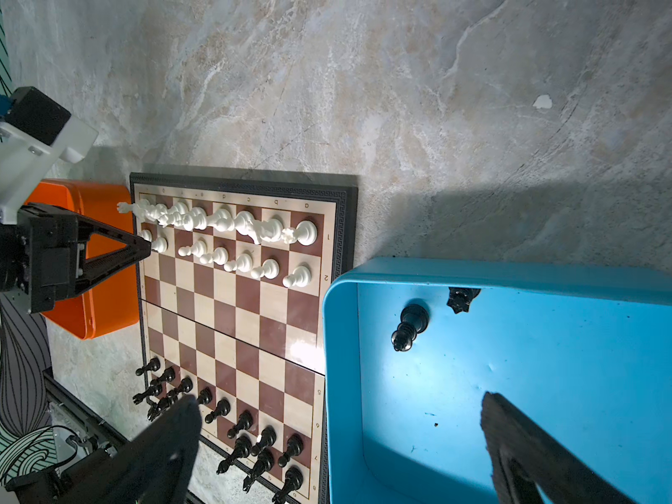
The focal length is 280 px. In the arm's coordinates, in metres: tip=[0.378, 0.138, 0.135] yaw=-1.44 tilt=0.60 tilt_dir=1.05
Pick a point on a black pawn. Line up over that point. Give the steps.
Black pawn: pixel (295, 442)
Going straight down, the gripper lands at: (417, 305)
Error right in the picture ≈ -0.104 m
Error up in the picture ≈ -0.133 m
Picture right, in the arm's axes = (cos(yaw), sin(yaw)) = (cos(-1.44), sin(-1.44)) = (0.130, -0.991)
Picture up, in the arm's axes = (-sin(yaw), cos(yaw)) = (0.991, 0.130)
Move = error right · picture right + error up · picture up = -0.104 · (0.130, -0.991) + (-0.133) · (0.991, 0.130) = (-0.145, 0.086) m
Goal = tip + move = (0.378, 0.138) + (-0.145, 0.086) = (0.233, 0.224) m
Length of the move = √((-0.145)² + 0.086²) = 0.169 m
Lined up before moving (within 0.02 m)? 0.169 ≥ 0.02, so no
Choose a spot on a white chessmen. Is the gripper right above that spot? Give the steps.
White chessmen: pixel (298, 279)
Going straight down, the gripper lands at: (417, 305)
Error right in the picture ≈ -0.090 m
Error up in the picture ≈ 0.012 m
Picture right, in the arm's axes = (cos(yaw), sin(yaw)) = (cos(-1.44), sin(-1.44)) = (0.130, -0.991)
Picture up, in the arm's axes = (-sin(yaw), cos(yaw)) = (0.991, 0.130)
Move = error right · picture right + error up · picture up = -0.090 · (0.130, -0.991) + 0.012 · (0.991, 0.130) = (0.000, 0.091) m
Goal = tip + move = (0.378, 0.138) + (0.000, 0.091) = (0.378, 0.229) m
Length of the move = √(0.000² + 0.091²) = 0.091 m
Lined up (within 0.02 m)? 0.091 ≥ 0.02, so no
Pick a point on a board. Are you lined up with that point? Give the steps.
Board: pixel (231, 328)
Going straight down, the gripper lands at: (417, 305)
Error right in the picture ≈ -0.182 m
Error up in the picture ≈ -0.047 m
Picture right, in the arm's axes = (cos(yaw), sin(yaw)) = (cos(-1.44), sin(-1.44)) = (0.130, -0.991)
Picture up, in the arm's axes = (-sin(yaw), cos(yaw)) = (0.991, 0.130)
Move = error right · picture right + error up · picture up = -0.182 · (0.130, -0.991) + (-0.047) · (0.991, 0.130) = (-0.070, 0.174) m
Goal = tip + move = (0.378, 0.138) + (-0.070, 0.174) = (0.308, 0.312) m
Length of the move = √((-0.070)² + 0.174²) = 0.188 m
Lined up (within 0.02 m)? 0.188 ≥ 0.02, so no
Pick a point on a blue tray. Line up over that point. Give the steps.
Blue tray: pixel (603, 347)
Going straight down, the gripper lands at: (417, 305)
Error right in the picture ≈ 0.102 m
Error up in the picture ≈ -0.009 m
Picture right, in the arm's axes = (cos(yaw), sin(yaw)) = (cos(-1.44), sin(-1.44)) = (0.130, -0.991)
Picture up, in the arm's axes = (-sin(yaw), cos(yaw)) = (0.991, 0.130)
Move = error right · picture right + error up · picture up = 0.102 · (0.130, -0.991) + (-0.009) · (0.991, 0.130) = (0.004, -0.102) m
Goal = tip + move = (0.378, 0.138) + (0.004, -0.102) = (0.382, 0.036) m
Length of the move = √(0.004² + (-0.102)²) = 0.102 m
Lined up before moving (within 0.02 m)? 0.102 ≥ 0.02, so no
